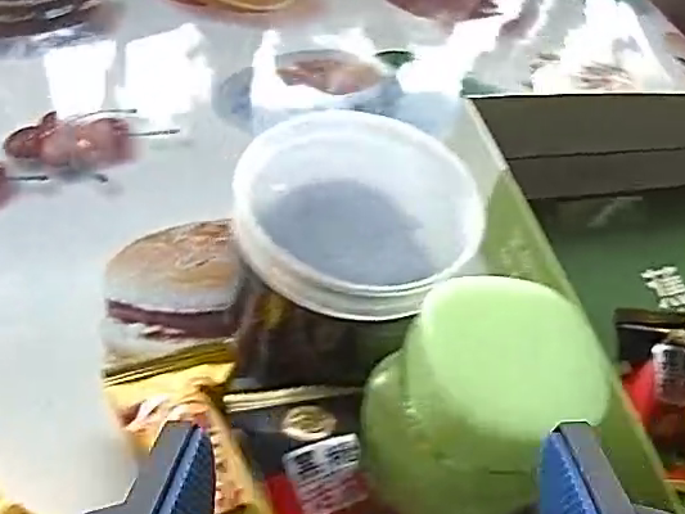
Left/right direction to push the box at 621,198 to the pale green lid: left.
the on-screen vertical direction for getting the pale green lid to the box at 621,198 is up
Along the camera's depth axis, the pale green lid relative to the box at 621,198 is closer.
